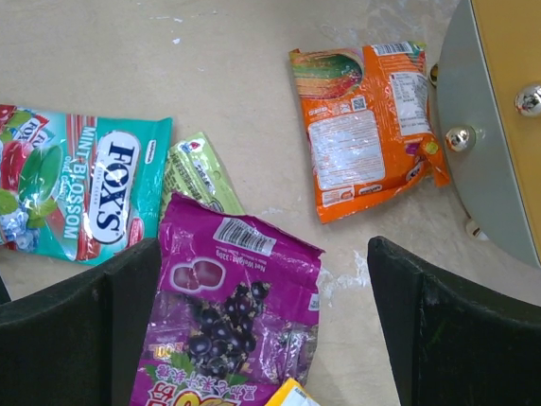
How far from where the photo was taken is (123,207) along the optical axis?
304 millimetres

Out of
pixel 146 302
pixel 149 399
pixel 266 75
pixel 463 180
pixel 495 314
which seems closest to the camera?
pixel 495 314

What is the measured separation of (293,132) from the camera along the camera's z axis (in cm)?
35.3

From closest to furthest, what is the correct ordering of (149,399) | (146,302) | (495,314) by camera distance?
(495,314)
(146,302)
(149,399)

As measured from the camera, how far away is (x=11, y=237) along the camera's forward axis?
287mm

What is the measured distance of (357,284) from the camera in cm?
33.9

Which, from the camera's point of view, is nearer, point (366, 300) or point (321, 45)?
point (366, 300)

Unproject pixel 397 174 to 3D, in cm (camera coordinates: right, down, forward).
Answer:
(11.1, -2.5, 32.5)

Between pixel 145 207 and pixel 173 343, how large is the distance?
115mm

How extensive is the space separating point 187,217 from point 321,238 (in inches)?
5.13

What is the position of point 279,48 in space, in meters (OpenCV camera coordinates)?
(0.009, -0.151, 0.364)

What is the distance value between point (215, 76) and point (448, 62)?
0.208 m

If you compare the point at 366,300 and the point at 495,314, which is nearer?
the point at 495,314

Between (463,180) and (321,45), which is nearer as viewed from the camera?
(463,180)

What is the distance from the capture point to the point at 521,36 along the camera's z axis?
0.240 m

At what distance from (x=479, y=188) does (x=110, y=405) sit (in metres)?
0.301

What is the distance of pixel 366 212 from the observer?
0.348m

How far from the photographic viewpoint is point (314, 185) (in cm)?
34.8

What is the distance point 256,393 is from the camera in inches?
10.27

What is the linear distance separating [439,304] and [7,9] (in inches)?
17.34

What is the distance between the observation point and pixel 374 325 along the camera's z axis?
33.5 cm

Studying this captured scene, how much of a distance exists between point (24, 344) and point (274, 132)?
0.304 meters

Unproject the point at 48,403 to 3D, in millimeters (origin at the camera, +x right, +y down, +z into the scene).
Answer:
(-45, 41, 74)
